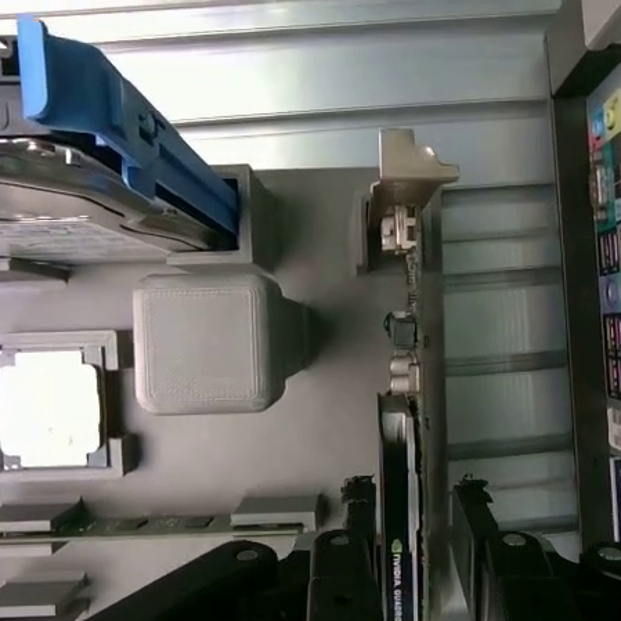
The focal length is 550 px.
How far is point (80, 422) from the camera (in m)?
0.235
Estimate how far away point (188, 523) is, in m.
0.240
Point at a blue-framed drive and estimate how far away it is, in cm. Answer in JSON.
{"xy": [75, 90], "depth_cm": 9.4}
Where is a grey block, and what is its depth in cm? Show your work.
Position in the image: (284, 511)
Endpoints: (231, 513), (321, 513)
Size in pixels = 321 - 231 = 90 px
Real size ~ 3.9 cm
Distance = focal length * real size / size in pixels = 550 * 3.9 / 90 = 23.8 cm
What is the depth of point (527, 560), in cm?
9.8
